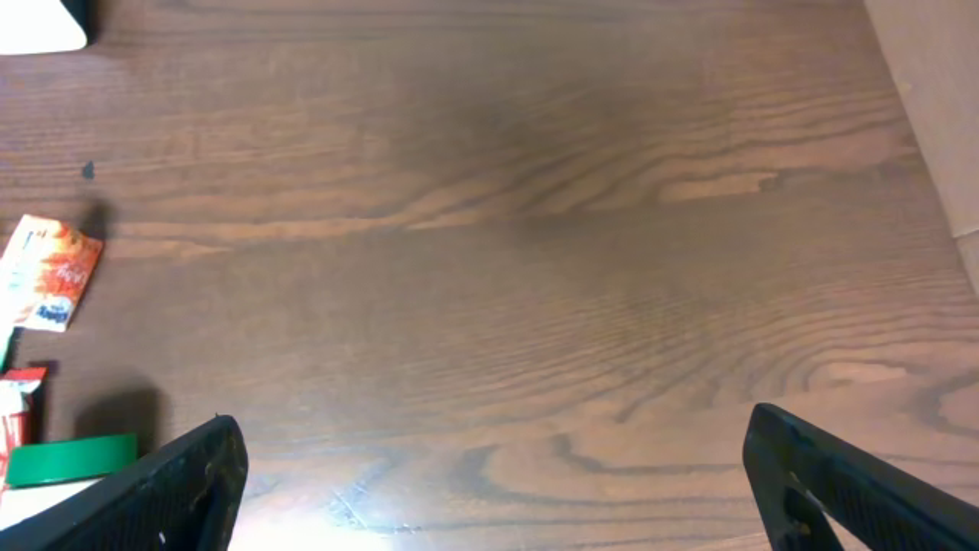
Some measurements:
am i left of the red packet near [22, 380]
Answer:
no
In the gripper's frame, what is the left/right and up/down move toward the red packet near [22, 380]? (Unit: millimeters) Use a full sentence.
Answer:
The in-plane displacement from the gripper axis to the red packet near [22, 380] amounts to 333 millimeters left and 145 millimeters down.
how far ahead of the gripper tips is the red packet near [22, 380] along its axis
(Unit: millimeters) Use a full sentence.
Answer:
To be level with the red packet near [22, 380], the gripper must still advance 214 millimeters.
